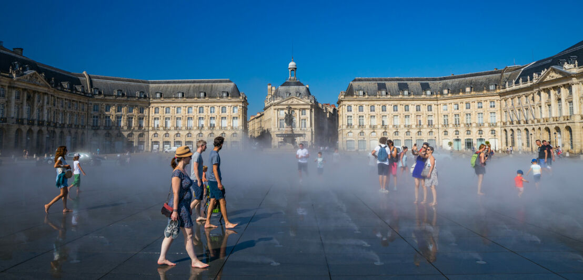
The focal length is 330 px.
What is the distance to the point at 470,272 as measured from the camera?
15.9 ft

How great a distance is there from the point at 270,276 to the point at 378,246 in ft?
7.59

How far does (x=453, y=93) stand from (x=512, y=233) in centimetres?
7655

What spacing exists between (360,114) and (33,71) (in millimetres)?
63033

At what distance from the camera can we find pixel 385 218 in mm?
8492

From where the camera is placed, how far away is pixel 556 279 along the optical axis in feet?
14.8

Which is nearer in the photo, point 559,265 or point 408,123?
point 559,265

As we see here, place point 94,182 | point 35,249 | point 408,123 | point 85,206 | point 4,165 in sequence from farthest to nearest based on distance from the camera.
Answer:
point 408,123
point 4,165
point 94,182
point 85,206
point 35,249

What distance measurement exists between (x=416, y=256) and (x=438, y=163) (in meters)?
25.7

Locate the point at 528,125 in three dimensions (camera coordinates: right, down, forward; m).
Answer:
(42.08, -2.67, 59.50)

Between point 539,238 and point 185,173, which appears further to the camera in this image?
point 539,238

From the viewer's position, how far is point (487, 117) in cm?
7088

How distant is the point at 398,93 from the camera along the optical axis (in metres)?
78.2

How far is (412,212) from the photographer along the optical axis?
363 inches

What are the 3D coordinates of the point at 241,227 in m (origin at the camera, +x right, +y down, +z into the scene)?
(-1.15, 2.02, 7.70)

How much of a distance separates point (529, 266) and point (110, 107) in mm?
81724

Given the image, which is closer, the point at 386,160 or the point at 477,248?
the point at 477,248

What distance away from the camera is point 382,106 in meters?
77.8

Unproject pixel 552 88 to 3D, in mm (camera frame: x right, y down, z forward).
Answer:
(41284, -8107, 52844)

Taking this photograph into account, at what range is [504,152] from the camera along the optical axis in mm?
55844

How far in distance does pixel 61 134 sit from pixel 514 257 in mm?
74645

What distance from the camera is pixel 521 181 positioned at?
39.2 feet

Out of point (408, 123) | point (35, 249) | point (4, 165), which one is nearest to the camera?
point (35, 249)
